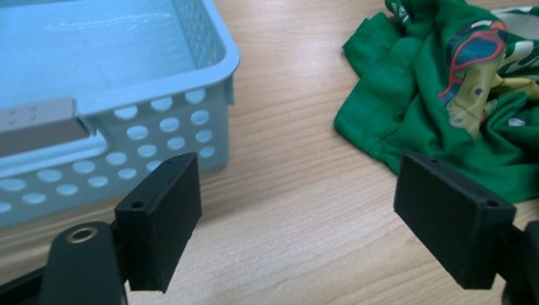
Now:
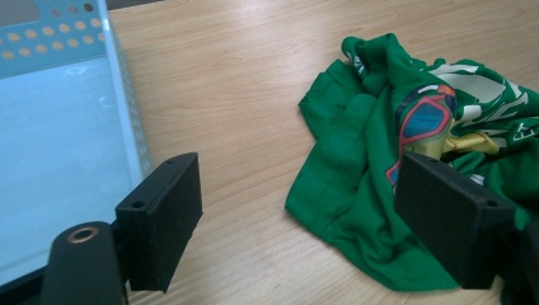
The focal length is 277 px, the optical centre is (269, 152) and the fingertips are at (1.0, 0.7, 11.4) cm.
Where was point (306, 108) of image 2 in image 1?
[351, 49]
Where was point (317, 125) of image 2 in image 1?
[361, 64]
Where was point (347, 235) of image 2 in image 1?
[396, 150]
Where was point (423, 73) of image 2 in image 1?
[478, 9]
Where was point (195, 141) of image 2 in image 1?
[243, 69]
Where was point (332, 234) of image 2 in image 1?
[380, 150]
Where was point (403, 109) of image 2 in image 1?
[455, 42]
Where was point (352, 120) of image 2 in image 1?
[399, 56]
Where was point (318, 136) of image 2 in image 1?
[362, 74]
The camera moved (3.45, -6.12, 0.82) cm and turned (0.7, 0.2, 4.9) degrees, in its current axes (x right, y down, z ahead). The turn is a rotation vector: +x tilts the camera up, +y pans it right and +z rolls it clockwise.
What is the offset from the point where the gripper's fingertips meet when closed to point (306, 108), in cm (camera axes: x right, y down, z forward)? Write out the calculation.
Match in image 1: (351, 49)
Lens distortion: small
Corrected for the turn = (351, 49) rotated by (-0.7, -0.2, -4.9) degrees = (341, 46)
Parallax in y = 46 - 108 = -62 px
Pixels from centre = 46 - 152 = -106 px
Depth = (focal length · move down - pixels from centre · move ahead) / parallax = (277 · (-6.12) - (-106) · 0.82) / (-62) = (-1695.24 - (-86.92)) / (-62) = -1608.32 / (-62) = 25.9 cm
Right of the camera = (x - centre x) · depth / focal length = (306 - 269) · 25.9 / 277 = 3.5 cm
Down from the camera = (y - centre y) · depth / focal length = (108 - 152) · 25.9 / 277 = -4.1 cm
From the fingertips = (right, down, depth) - fingertips = (3.5, -4.1, 25.9) - (1.0, 0.7, 11.4) = (2.5, -4.8, 14.5) cm
Would the fingertips close on that exact spot? no
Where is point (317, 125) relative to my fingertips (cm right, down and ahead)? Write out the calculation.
Match in image 1: (361, 64)
Lens distortion: small
Corrected for the turn = (361, 64) rotated by (-0.7, -0.2, -4.9) degrees = (352, 60)
Parallax in y = 60 - 125 = -65 px
Pixels from centre = 60 - 152 = -92 px
Depth = (focal length · move down - pixels from centre · move ahead) / parallax = (277 · (-6.12) - (-92) · 0.82) / (-65) = (-1695.24 - (-75.44)) / (-65) = -1619.8 / (-65) = 24.9 cm
Right of the camera = (x - centre x) · depth / focal length = (317 - 269) · 24.9 / 277 = 4.3 cm
Down from the camera = (y - centre y) · depth / focal length = (125 - 152) · 24.9 / 277 = -2.4 cm
From the fingertips = (right, down, depth) - fingertips = (4.3, -2.4, 24.9) - (1.0, 0.7, 11.4) = (3.3, -3.1, 13.5) cm
Would the fingertips close on that exact spot? no
